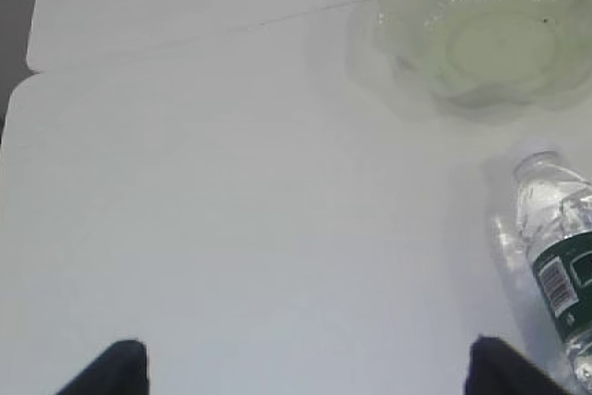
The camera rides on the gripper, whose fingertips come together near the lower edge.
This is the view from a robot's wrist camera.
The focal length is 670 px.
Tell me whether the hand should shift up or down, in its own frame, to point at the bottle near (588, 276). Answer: down
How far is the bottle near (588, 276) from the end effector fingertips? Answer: 322 mm
